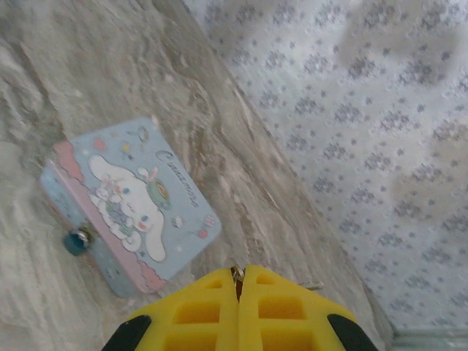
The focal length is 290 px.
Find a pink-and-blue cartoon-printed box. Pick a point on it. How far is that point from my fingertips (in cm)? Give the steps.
Where the fingertips would meet: at (238, 283), depth ≈ 9.3 cm
Pink-and-blue cartoon-printed box: at (115, 180), depth ≈ 29.6 cm
Forward = object depth - fingertip depth = 29.6 - 9.3 = 20.3 cm
Right of the fingertips ≈ -12.5 cm
Down from the fingertips ≈ -3.0 cm
Distance = √(forward² + right² + down²) = √(20.3² + (-12.5)² + (-3.0)²) = 24.0 cm
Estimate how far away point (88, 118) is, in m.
0.384
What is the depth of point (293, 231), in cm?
57.8
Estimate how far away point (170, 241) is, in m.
0.309
